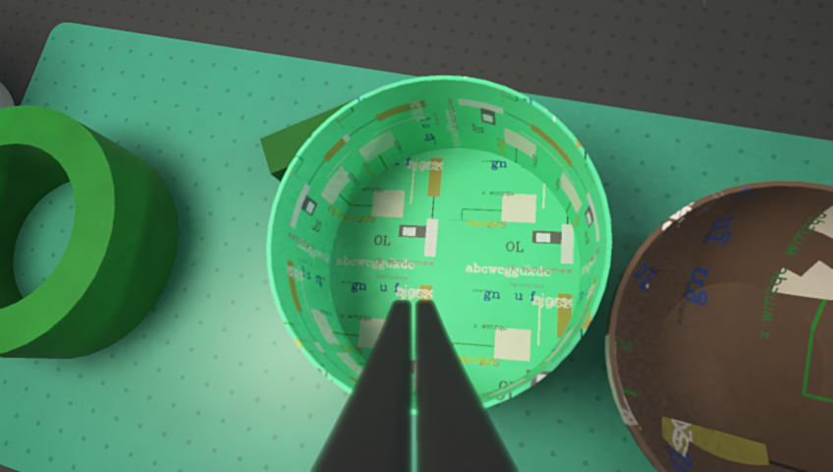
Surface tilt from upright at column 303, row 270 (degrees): 1°
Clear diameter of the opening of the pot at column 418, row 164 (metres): 0.116 m
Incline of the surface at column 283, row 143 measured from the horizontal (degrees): 0°
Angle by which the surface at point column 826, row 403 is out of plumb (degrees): 50°
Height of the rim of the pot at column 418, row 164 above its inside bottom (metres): 0.064 m
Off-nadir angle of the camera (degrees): 16°
